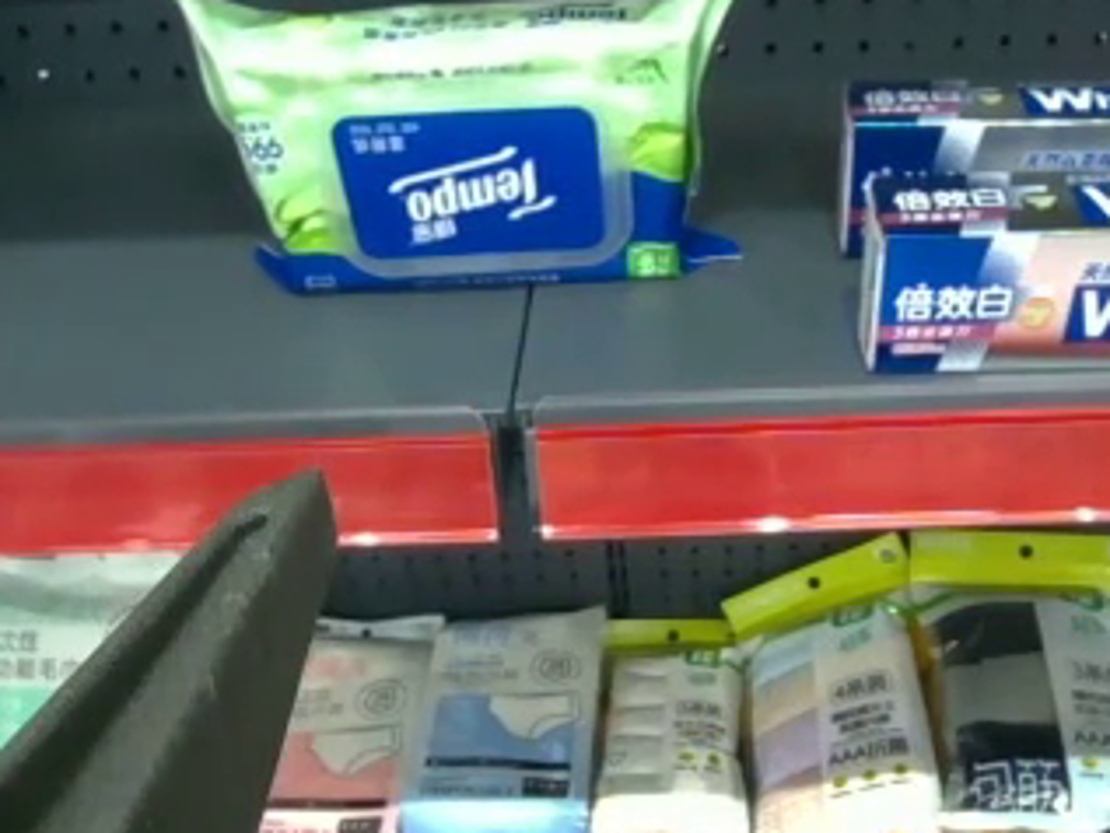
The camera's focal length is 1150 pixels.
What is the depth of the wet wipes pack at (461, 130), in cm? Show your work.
Physical size ≈ 16.3 cm
Edge pixels: (237, 138), (696, 123)
Size in pixels = √((696 − 237)² + (138 − 123)²) = 459 px
Depth = focal length × physical size ÷ size in pixels = 1150 × 16.3 ÷ 459 = 40.8 cm
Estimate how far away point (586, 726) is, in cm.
75.1
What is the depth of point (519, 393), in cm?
39.6
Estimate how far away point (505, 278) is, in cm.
44.7
